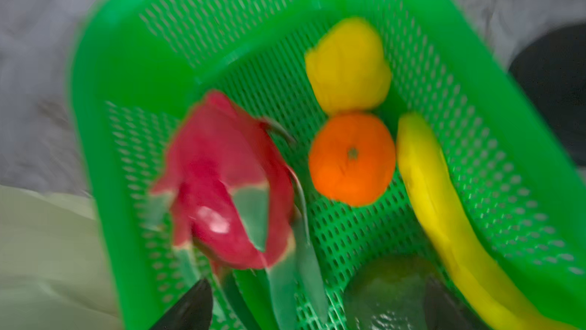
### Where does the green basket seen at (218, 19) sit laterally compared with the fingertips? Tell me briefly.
That's 9.4 cm to the left.

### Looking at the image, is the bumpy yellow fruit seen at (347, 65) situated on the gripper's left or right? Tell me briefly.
Hmm, right.

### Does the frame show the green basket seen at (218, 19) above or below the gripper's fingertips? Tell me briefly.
In the frame, the green basket seen at (218, 19) is above the gripper's fingertips.

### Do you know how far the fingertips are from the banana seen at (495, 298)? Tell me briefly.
13.6 cm, roughly.

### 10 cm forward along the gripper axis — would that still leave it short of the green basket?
Yes

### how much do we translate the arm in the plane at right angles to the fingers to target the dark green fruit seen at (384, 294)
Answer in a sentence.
Move the gripper 4.5 cm to the right and 6.8 cm down.

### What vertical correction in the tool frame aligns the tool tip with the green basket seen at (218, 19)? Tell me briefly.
Move the gripper 8.3 cm up.

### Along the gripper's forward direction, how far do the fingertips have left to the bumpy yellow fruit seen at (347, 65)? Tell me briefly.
13.9 cm in the pointing direction.

